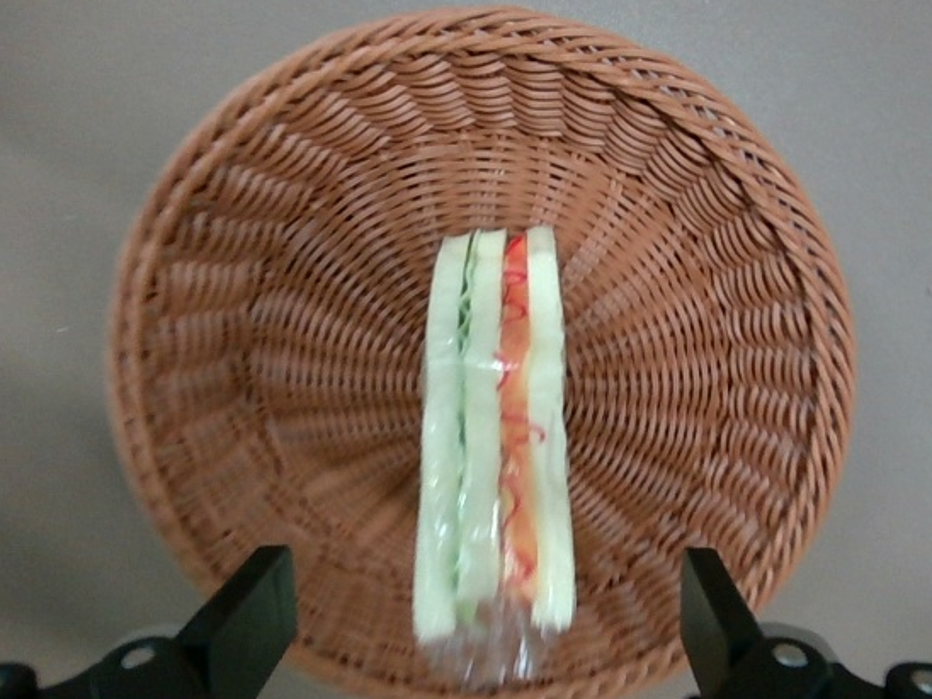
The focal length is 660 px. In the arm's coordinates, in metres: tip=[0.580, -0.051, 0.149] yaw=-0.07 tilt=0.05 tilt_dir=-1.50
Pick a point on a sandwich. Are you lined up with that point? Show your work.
Sandwich: at (497, 439)
Where the gripper would land: (503, 464)
Gap right in the image ≈ -0.002 m
Gap up in the image ≈ 0.008 m
Image right, in the arm's axes = (cos(yaw), sin(yaw)) = (cos(-0.07), sin(-0.07)) = (0.998, -0.070)
Image up, in the arm's axes = (-sin(yaw), cos(yaw)) = (0.070, 0.998)
Move = gap right · image right + gap up · image up = -0.002 · (0.998, -0.070) + 0.008 · (0.070, 0.998) = (-0.001, 0.008) m
Goal = tip + move = (0.580, -0.051) + (-0.001, 0.008) = (0.579, -0.043) m
Length of the move = √((-0.001)² + 0.008²) = 0.008 m
Lined up (within 0.02 m)? 0.008 < 0.02, so yes
